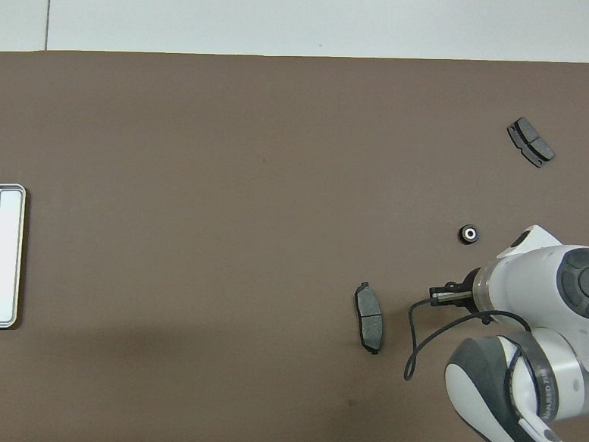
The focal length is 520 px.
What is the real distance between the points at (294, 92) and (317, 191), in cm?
18.7
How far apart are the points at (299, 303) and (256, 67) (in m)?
0.427
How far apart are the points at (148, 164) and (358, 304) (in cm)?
43.1
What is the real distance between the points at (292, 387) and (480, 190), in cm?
46.5
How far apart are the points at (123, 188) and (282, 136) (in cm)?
29.0
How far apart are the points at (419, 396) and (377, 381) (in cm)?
7.3
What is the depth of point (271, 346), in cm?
86.3
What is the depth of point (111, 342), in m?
0.857
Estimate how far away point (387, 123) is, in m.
0.919
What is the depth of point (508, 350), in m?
0.531
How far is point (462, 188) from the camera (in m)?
0.896
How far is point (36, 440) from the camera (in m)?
0.826
